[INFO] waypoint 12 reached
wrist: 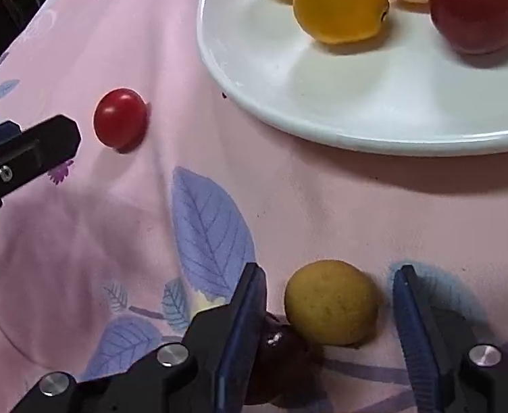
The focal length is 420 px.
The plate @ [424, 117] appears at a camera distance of 14.1 centimeters.
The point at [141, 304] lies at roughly 17.1 centimeters from the camera.
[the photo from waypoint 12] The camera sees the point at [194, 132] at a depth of 20.1 centimeters.
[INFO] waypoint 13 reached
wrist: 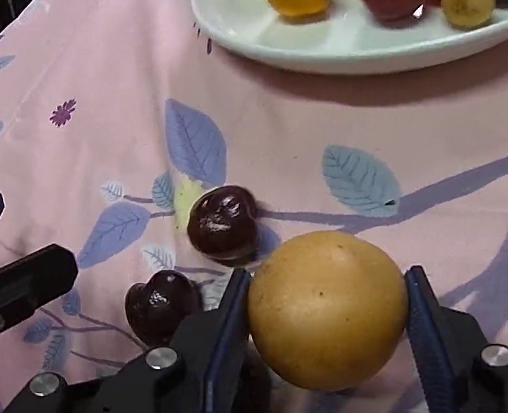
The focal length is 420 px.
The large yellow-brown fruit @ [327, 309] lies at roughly 9.7 centimeters from the camera.
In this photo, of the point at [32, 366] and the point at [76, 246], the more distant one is the point at [76, 246].
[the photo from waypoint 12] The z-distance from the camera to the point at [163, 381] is 7.1 centimeters.
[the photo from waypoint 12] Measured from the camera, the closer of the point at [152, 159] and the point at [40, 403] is the point at [40, 403].
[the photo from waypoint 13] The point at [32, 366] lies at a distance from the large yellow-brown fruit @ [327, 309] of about 17.3 centimeters.
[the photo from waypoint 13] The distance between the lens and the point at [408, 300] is 10.2 centimeters.
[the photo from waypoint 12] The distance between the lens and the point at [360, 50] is 17.1 centimeters.
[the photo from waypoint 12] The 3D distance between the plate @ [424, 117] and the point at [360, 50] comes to 5.1 centimeters.
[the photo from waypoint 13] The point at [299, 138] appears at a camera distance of 20.0 centimeters.
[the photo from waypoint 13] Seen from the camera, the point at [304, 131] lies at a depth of 20.1 centimeters.
